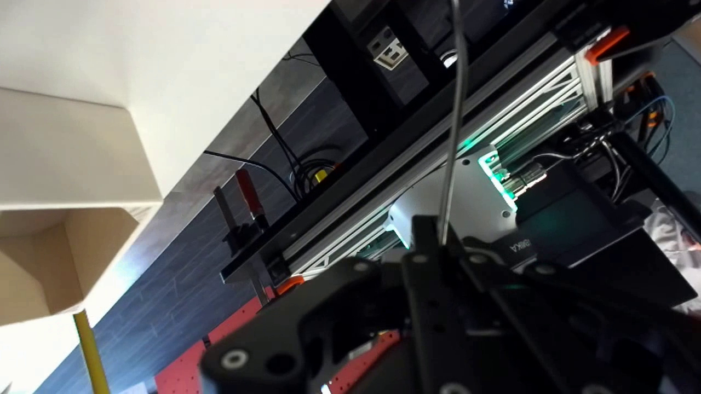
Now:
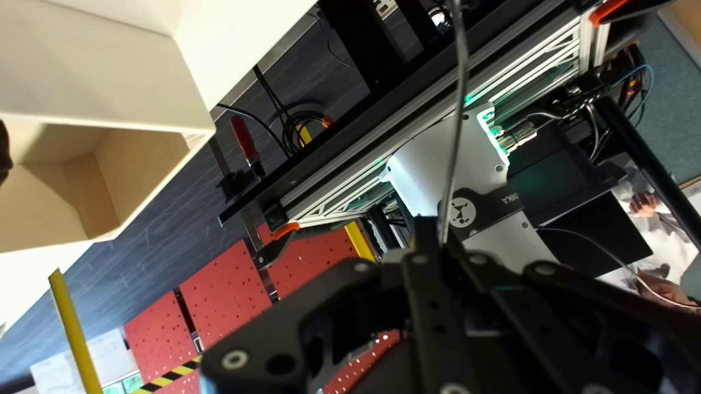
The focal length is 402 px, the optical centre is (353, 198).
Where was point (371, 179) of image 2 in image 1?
[375, 228]
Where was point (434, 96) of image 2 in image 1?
[431, 142]
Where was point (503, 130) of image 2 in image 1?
[508, 173]
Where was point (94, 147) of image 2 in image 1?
[63, 218]
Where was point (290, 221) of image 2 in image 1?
[293, 275]
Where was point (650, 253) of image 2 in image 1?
[694, 293]
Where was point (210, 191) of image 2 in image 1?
hidden
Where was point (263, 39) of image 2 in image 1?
[227, 102]
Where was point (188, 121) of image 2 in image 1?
[133, 195]
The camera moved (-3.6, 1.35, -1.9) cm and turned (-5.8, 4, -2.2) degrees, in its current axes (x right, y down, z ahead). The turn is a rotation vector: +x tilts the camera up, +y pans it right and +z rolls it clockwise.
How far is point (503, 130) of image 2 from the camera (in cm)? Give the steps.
Same point in image 1: (508, 173)
Lens distortion: small
Corrected for the turn = (508, 173) rotated by (5.8, -4, 2.2) degrees = (480, 138)
Parallax in x = 480 - 503 = -23 px
Pixels from centre = 480 - 353 = 127 px
Depth = (focal length · move right - pixels from centre · move ahead) / parallax = (402 · (-3.6) - 127 · (-1.9)) / (-23) = (-1447.2 - (-241.3)) / (-23) = -1205.9 / (-23) = 52.4 cm
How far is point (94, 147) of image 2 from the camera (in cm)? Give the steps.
Same point in image 1: (63, 218)
Lens distortion: small
Corrected for the turn = (63, 218) rotated by (5.8, -4, 2.2) degrees = (18, 165)
Parallax in x = 18 - 94 = -76 px
Pixels from centre = 18 - 353 = -335 px
Depth = (focal length · move right - pixels from centre · move ahead) / parallax = (402 · (-3.6) - (-335) · (-1.9)) / (-76) = (-1447.2 - 636.5) / (-76) = -2083.7 / (-76) = 27.4 cm
